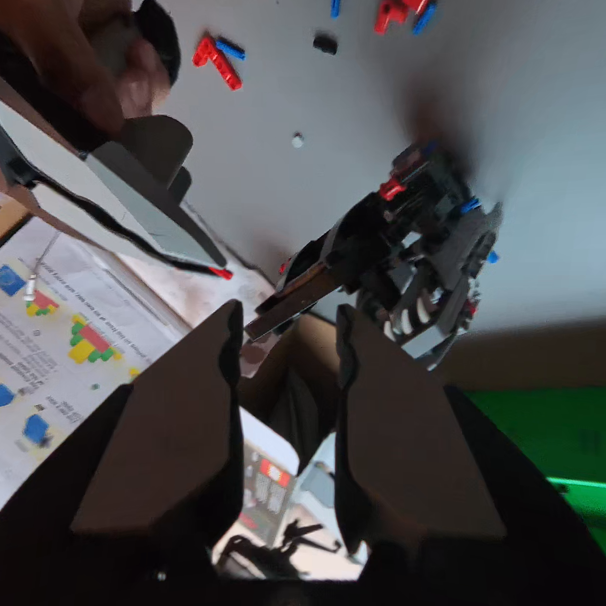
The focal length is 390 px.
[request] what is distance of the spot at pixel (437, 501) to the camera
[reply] 6.5 cm.
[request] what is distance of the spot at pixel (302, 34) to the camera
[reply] 28.0 cm.
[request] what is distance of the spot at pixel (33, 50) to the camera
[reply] 16.5 cm.
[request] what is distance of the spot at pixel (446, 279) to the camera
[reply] 17.5 cm.
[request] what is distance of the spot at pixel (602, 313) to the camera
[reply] 27.2 cm.
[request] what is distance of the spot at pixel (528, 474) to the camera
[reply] 7.0 cm.
